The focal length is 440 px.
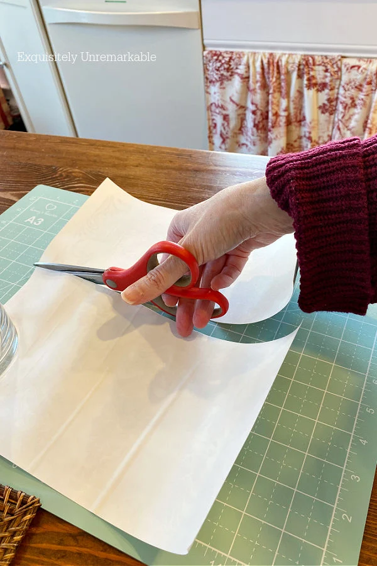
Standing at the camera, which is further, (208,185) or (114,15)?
(114,15)

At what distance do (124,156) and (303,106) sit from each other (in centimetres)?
76

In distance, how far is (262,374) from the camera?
0.48 metres

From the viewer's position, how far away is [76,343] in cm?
55

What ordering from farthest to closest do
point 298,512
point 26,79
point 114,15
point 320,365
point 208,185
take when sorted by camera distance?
point 26,79 → point 114,15 → point 208,185 → point 320,365 → point 298,512

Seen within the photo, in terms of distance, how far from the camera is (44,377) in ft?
1.69

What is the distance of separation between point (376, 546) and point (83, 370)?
1.13 feet

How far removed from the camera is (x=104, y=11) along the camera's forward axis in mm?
1447

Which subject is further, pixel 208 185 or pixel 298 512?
pixel 208 185

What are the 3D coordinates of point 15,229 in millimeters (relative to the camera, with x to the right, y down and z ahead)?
(-297, -91, 753)

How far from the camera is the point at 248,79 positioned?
1383 mm

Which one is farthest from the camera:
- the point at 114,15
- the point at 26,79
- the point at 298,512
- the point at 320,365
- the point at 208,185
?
the point at 26,79

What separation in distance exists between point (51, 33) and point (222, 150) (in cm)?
77

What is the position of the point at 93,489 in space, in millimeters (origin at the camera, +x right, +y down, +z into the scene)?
(-92, 201, 428)

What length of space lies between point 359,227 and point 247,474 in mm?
270

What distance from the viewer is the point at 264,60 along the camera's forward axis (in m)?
1.32

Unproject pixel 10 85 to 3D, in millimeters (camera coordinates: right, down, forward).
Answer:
(-769, -854, 1904)

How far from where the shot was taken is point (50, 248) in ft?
2.25

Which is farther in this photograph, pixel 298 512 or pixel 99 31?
pixel 99 31

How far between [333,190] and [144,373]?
291mm

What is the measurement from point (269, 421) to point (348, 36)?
1.16 metres

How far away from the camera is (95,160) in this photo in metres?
0.88

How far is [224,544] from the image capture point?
39 cm
